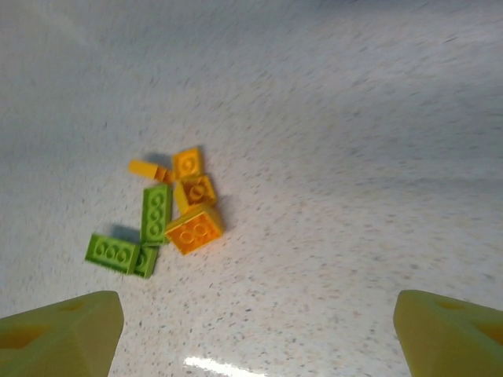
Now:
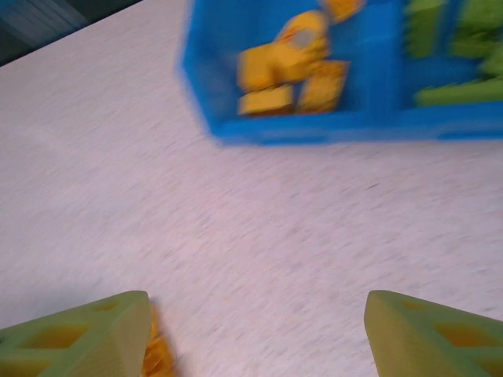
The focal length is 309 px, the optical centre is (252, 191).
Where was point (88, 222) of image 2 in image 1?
[135, 77]
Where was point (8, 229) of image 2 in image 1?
[47, 85]
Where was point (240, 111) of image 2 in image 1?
out of view
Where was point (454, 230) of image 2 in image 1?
out of view
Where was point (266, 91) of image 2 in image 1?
out of view
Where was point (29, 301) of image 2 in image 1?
[65, 150]
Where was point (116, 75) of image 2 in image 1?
out of view
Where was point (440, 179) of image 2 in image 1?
out of view
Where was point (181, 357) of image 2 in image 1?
[222, 197]
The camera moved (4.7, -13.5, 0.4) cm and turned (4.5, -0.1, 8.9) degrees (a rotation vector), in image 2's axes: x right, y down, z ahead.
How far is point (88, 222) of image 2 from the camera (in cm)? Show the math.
Match in image 1: (135, 77)
Lens distortion: small
Corrected for the turn = (135, 77) rotated by (-4.5, 0.1, -8.9) degrees = (124, 123)
Disparity in y = 123 − 222 = -99 px
Pixels from centre = 123 − 191 = -68 px
Depth = (focal length × move down − pixels from centre × move ahead) ÷ disparity = (309 × (-13.5) − (-68) × 0.4) ÷ (-99) = (-4171.5 − (-27.2)) ÷ (-99) = -4144.3 ÷ (-99) = 41.9 cm
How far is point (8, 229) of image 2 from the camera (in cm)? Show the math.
Match in image 1: (47, 85)
Lens distortion: small
Corrected for the turn = (47, 85) rotated by (-4.5, 0.1, -8.9) degrees = (40, 143)
Disparity in y = 143 − 229 = -86 px
Pixels from centre = 143 − 191 = -48 px
Depth = (focal length × move down − pixels from centre × move ahead) ÷ disparity = (309 × (-13.5) − (-48) × 0.4) ÷ (-86) = (-4171.5 − (-19.2)) ÷ (-86) = -4152.3 ÷ (-86) = 48.3 cm
